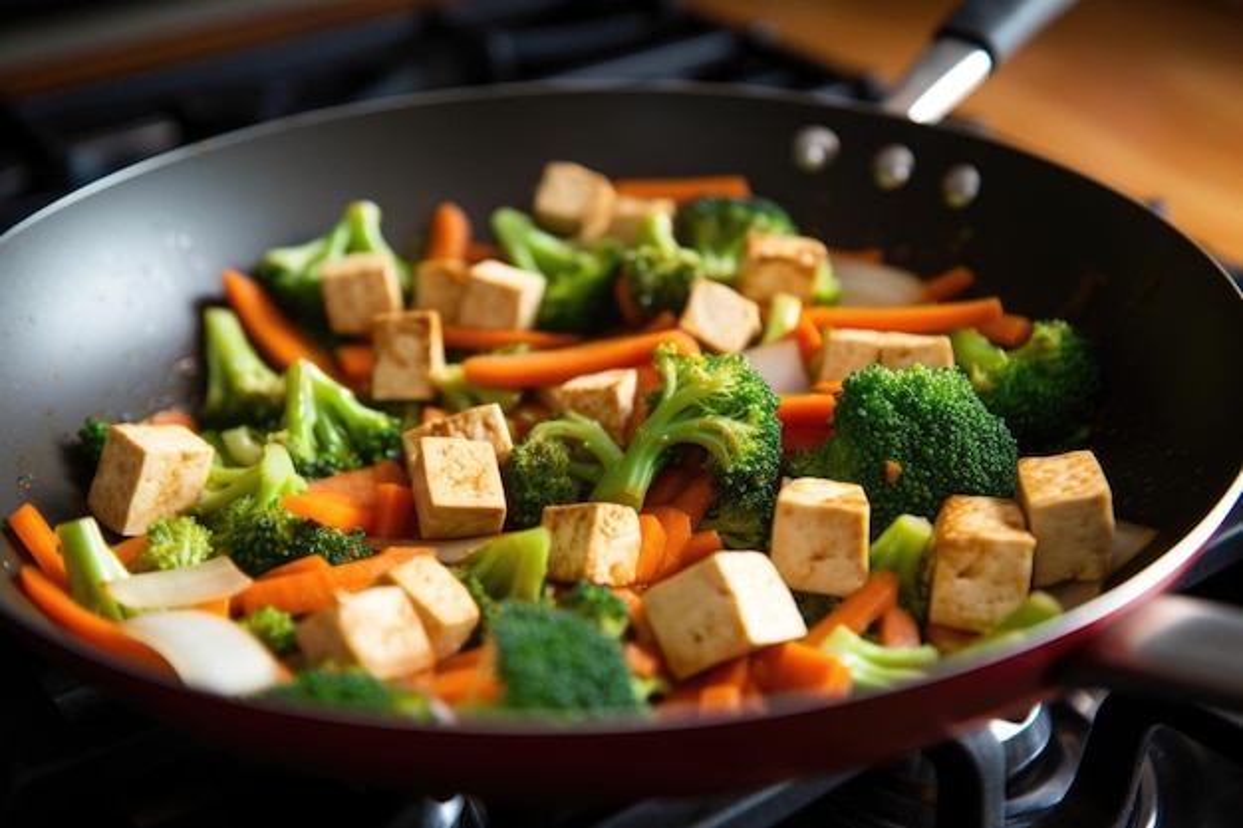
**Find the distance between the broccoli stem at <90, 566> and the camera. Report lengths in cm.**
46.9

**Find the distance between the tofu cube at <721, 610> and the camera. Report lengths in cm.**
44.0

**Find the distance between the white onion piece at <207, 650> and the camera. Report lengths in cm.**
43.6

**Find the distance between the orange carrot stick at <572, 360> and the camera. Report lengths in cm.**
55.0

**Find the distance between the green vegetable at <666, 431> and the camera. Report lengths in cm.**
50.4

